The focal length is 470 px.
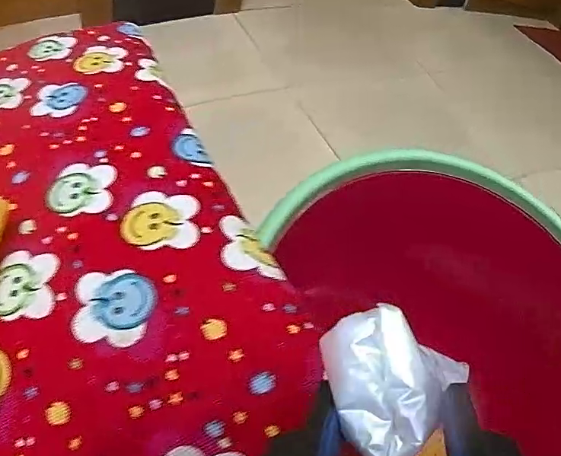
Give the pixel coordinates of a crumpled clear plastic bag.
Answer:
(384,388)

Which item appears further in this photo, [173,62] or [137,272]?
[173,62]

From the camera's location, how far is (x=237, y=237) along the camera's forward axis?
218mm

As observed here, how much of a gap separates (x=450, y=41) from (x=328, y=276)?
160.1 centimetres

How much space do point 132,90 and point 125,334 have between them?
16.6cm

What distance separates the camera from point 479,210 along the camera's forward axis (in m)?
0.31

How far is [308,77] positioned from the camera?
130.1 cm

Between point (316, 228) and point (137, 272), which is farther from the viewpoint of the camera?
point (316, 228)

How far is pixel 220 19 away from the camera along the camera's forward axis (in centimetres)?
146.3

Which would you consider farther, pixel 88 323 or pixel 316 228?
pixel 316 228

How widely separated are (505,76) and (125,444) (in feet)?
5.75

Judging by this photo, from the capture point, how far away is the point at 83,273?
0.20 m

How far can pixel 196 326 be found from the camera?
0.19 meters

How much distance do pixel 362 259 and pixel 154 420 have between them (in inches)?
9.00

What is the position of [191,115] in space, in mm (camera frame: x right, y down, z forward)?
(-230, -278, 1135)

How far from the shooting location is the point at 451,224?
32.7cm

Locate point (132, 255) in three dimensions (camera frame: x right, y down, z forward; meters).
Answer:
(-0.067, 0.011, 0.204)

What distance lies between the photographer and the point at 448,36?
64.87 inches
